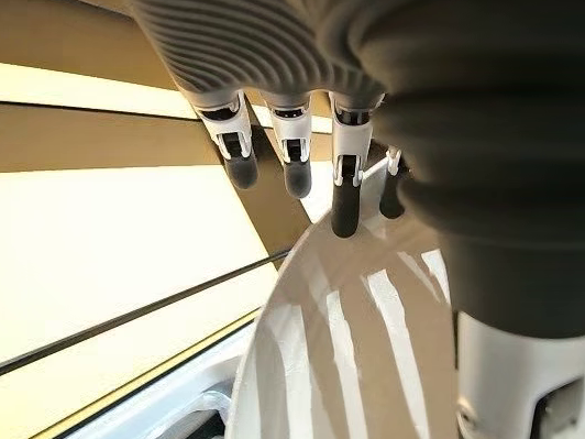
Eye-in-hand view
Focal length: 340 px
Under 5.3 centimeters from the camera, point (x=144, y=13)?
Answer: no
